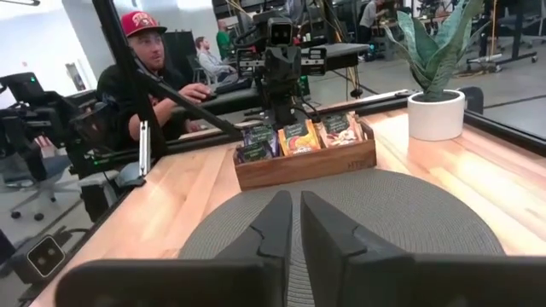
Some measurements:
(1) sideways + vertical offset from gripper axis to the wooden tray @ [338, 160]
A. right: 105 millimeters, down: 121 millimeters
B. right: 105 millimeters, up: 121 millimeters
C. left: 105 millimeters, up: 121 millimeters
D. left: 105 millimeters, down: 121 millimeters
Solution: A. right: 105 millimeters, down: 121 millimeters
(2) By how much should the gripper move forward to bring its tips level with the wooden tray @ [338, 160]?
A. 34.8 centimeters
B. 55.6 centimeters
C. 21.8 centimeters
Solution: A. 34.8 centimeters
